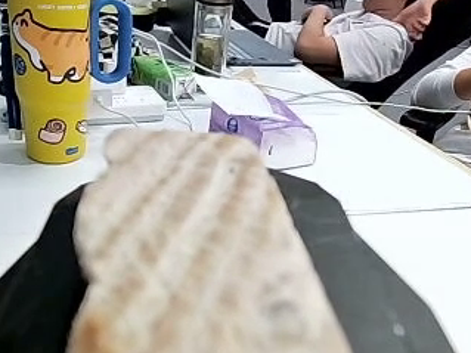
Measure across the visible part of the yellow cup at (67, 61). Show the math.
Real size ≈ 13.3 cm
Edge pixels: (14, 67), (130, 56)
Size in the image = √((130 - 14)² + (67 - 56)²) = 117 px
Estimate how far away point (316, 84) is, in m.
0.907
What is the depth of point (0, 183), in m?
0.475
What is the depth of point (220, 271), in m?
0.064
